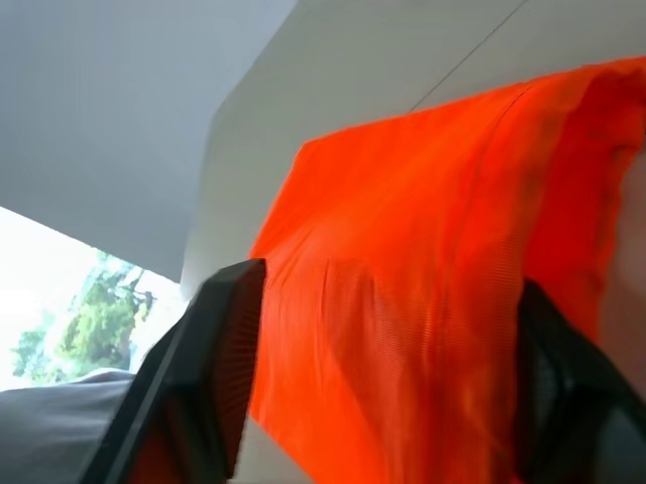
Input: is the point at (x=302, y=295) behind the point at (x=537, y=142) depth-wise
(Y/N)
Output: Y
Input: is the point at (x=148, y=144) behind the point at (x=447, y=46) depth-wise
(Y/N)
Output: Y
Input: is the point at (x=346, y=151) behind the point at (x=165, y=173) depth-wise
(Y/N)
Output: N
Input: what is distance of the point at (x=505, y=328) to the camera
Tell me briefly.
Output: Somewhere near 7.7 cm.
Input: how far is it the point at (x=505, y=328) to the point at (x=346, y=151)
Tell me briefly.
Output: Roughly 15.8 cm in a straight line.
